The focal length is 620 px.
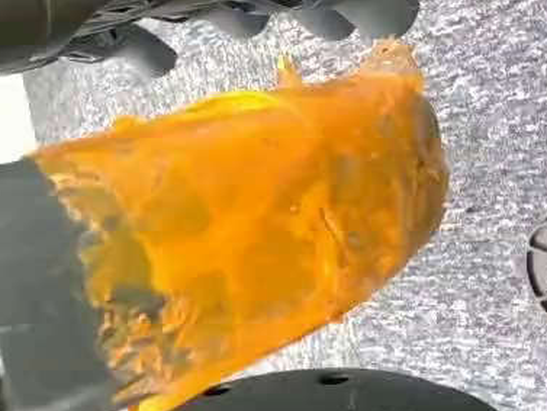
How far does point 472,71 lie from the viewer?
0.58m

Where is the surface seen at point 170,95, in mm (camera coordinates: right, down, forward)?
(-149, -159, 889)

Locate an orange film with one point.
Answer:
[269, 215]

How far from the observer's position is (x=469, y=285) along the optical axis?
0.62 metres

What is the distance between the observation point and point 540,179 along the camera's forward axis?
0.55 metres

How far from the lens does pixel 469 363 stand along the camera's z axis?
2.105ft

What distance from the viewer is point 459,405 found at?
0.14 m

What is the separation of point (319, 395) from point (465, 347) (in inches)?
21.04

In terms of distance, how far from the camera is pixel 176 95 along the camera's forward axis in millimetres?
879

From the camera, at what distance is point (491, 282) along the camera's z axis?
60.6cm

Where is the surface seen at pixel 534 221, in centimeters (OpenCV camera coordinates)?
(23.4, 1.4, 56.5)

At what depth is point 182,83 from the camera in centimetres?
86.4
